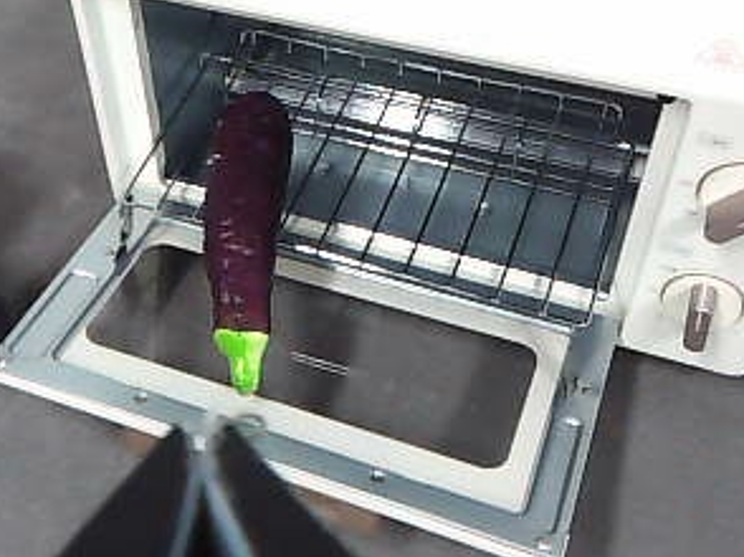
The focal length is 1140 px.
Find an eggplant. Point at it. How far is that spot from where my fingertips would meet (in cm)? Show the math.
Where the fingertips would meet: at (206, 452), depth ≈ 13.4 cm
Eggplant: at (251, 148), depth ≈ 61.5 cm
Ahead = object depth - fingertip depth = 61.5 - 13.4 = 48.1 cm
Right of the fingertips ≈ 2.4 cm
Down from the fingertips ≈ -7.1 cm
Straight-line distance = sqrt(ahead^2 + right^2 + down^2) = sqrt(48.1^2 + 2.4^2 + (-7.1)^2) = 48.7 cm
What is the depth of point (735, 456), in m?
0.578
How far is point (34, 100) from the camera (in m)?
0.794
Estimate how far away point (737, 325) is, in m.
0.548
